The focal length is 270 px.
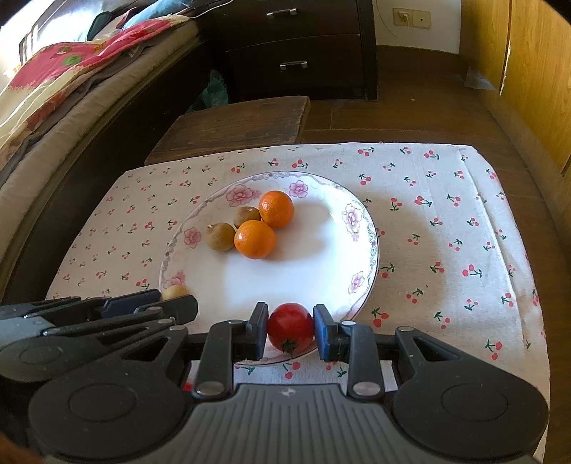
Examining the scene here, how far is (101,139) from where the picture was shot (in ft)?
1.30

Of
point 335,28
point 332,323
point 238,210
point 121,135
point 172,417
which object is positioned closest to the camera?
point 172,417

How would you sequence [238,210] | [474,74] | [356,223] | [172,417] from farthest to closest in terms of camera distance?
1. [474,74]
2. [238,210]
3. [356,223]
4. [172,417]

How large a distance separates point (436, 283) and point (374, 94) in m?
0.84

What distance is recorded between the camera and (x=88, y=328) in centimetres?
9.0

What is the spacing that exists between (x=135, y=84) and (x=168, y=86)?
12.5cm

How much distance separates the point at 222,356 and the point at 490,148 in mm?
916

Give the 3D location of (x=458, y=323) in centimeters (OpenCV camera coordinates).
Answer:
(13.2, 5.8, 17.0)

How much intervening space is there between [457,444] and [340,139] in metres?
0.79

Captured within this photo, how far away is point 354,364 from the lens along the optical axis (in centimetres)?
6.9

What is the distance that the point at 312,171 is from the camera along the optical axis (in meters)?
0.30

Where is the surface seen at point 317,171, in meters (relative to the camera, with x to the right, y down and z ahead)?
(0.034, -0.088, 0.298)

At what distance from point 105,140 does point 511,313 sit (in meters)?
0.66

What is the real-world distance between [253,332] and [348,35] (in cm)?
89.2

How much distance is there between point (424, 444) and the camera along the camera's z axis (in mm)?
36

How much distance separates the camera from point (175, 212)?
31.4cm

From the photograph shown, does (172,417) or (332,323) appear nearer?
(172,417)

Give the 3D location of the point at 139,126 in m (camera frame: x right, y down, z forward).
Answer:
(-0.342, -0.281, 0.497)

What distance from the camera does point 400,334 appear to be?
8.4 centimetres

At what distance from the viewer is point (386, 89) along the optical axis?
33.45 inches

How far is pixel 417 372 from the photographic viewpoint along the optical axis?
6.0cm

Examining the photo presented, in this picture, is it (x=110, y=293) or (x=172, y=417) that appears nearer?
(x=172, y=417)

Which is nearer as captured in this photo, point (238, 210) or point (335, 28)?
point (238, 210)
